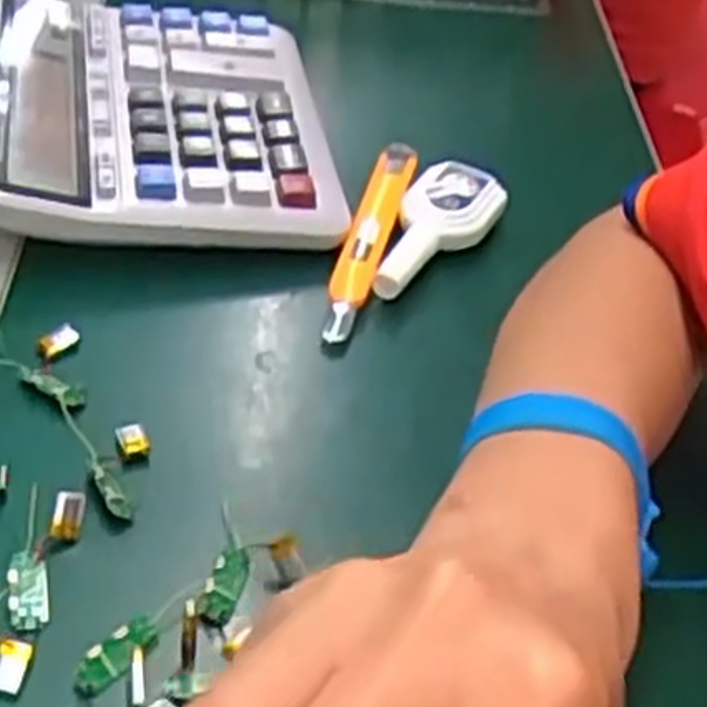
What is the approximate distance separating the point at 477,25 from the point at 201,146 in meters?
0.273

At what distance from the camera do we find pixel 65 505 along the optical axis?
0.393 m

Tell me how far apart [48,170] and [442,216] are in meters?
0.168

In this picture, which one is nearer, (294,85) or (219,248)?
(219,248)

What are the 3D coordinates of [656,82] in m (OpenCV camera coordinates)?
(0.288, -0.258, 1.136)

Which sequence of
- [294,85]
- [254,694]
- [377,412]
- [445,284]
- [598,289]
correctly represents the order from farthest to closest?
[294,85], [445,284], [377,412], [598,289], [254,694]

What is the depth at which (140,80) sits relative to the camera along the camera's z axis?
55.0 cm

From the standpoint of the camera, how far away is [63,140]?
1.679 feet

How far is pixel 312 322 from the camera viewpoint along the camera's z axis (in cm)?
49.5

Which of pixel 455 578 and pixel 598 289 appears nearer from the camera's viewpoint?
pixel 455 578

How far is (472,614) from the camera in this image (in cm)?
20.0

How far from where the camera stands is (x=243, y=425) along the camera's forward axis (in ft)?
1.483

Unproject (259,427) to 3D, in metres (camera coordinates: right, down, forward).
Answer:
(-0.036, 0.028, 0.453)

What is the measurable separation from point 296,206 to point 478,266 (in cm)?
8.9

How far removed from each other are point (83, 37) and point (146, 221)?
0.139 m

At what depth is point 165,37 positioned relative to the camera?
0.582m

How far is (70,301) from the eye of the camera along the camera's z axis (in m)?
0.492

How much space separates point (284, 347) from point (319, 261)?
5.3 centimetres

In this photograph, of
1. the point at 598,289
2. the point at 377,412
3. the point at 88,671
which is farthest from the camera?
the point at 377,412

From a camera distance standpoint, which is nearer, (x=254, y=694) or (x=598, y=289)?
(x=254, y=694)

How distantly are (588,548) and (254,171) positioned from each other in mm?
289

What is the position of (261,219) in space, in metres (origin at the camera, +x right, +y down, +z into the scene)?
(-0.039, -0.056, 0.501)

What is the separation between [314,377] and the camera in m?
0.470
